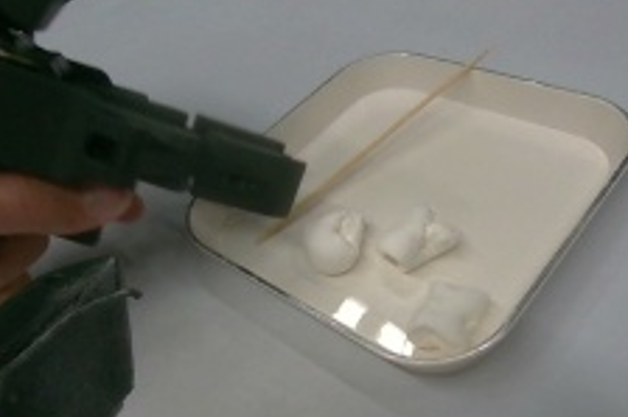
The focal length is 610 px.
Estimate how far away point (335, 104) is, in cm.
31.2
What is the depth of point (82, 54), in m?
0.438
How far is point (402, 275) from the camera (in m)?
0.236
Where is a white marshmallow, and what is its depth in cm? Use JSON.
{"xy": [335, 230], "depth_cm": 24.2}
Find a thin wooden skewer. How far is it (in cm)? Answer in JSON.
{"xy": [351, 163], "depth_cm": 28.9}
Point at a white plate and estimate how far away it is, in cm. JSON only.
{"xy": [508, 155], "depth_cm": 26.9}
